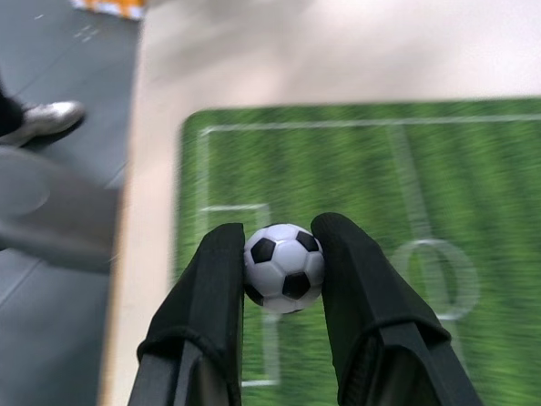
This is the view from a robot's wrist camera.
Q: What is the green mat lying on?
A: It is lying on a pale, light-coloured tabletop.
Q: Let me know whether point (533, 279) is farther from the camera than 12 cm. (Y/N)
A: Y
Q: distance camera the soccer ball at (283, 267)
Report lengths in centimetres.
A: 8.3
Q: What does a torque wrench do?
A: It tightens a bolt or nut to a set amount of torque.
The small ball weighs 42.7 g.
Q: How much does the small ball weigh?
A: 42.7 g
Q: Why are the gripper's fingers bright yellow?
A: The gripper's fingers are black, not bright yellow.
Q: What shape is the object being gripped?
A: Round, like a sphere
